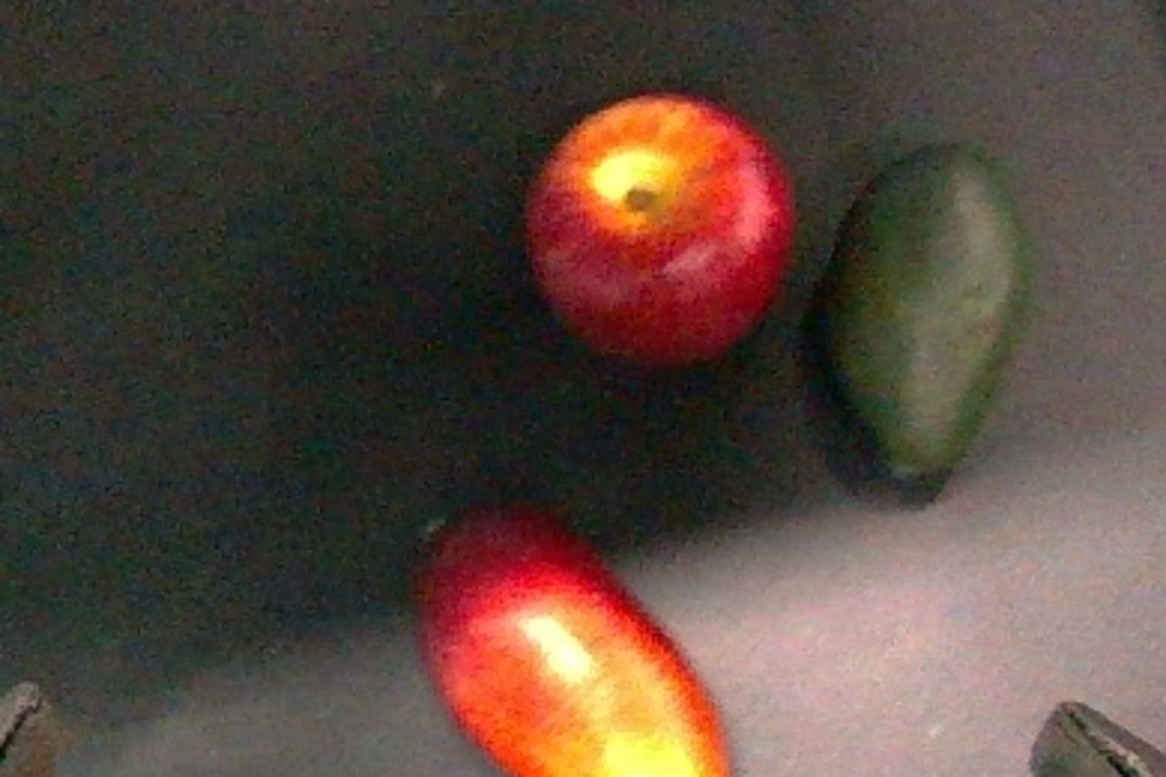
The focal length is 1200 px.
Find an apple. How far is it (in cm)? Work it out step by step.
Position in the image: (662, 231)
Opposite edges: (567, 324), (757, 134)
Span in pixels = √((757 - 567)² + (324 - 134)²) = 269 px
Actual span ≈ 7.9 cm
Depth = focal length × actual span / span in pixels = 1200 × 7.9 / 269 = 35.2 cm
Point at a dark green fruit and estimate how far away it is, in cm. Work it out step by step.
Position in the image: (925, 306)
Opposite edges: (870, 440), (978, 152)
Span in pixels = √((978 - 870)² + (440 - 152)²) = 308 px
Actual span ≈ 9.1 cm
Depth = focal length × actual span / span in pixels = 1200 × 9.1 / 308 = 35.5 cm
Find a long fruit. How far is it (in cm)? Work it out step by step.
Position in the image: (575, 694)
Opposite edges: (496, 766), (656, 626)
Span in pixels = √((656 - 496)² + (766 - 626)²) = 213 px
Actual span ≈ 6.1 cm
Depth = focal length × actual span / span in pixels = 1200 × 6.1 / 213 = 34.4 cm
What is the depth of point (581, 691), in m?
0.332
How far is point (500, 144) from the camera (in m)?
0.441
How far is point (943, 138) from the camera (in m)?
0.395
